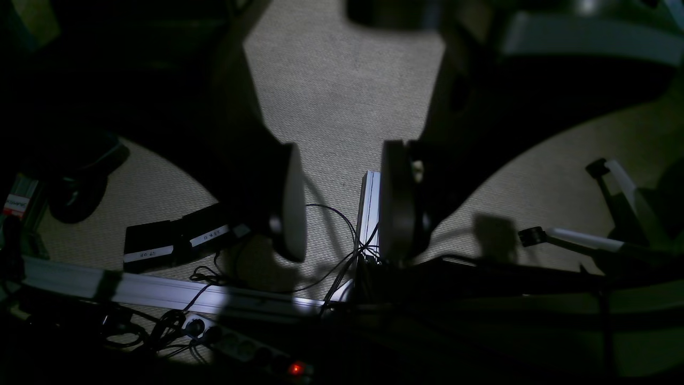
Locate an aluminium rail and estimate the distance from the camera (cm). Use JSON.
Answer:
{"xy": [160, 291], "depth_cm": 37.3}

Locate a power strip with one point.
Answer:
(292,369)

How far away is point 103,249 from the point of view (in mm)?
418
